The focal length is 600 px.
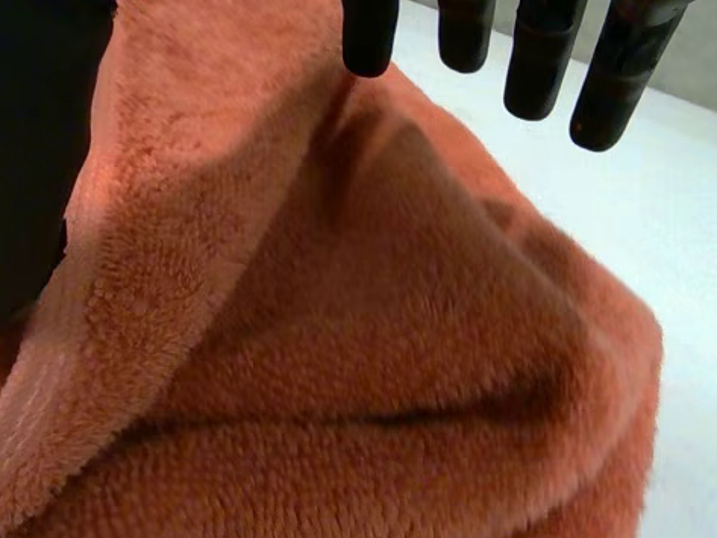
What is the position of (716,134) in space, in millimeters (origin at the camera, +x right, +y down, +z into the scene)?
(325, -123, 549)

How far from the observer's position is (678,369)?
0.712 feet

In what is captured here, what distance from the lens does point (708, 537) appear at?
0.513ft

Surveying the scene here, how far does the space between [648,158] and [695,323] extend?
0.676 feet

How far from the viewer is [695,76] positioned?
634mm

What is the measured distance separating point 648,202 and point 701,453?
0.199 metres

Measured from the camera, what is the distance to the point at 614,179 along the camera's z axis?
14.32 inches

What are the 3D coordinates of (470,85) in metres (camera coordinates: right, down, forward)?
(0.083, -0.137, 0.450)

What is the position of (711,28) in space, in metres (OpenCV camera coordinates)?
(0.356, -0.243, 0.611)

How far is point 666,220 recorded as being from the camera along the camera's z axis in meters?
0.331

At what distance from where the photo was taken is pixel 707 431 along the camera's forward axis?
193mm

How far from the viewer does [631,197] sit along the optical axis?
0.346 metres

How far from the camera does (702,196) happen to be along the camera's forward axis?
0.383 m

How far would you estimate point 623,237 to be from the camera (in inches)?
11.80
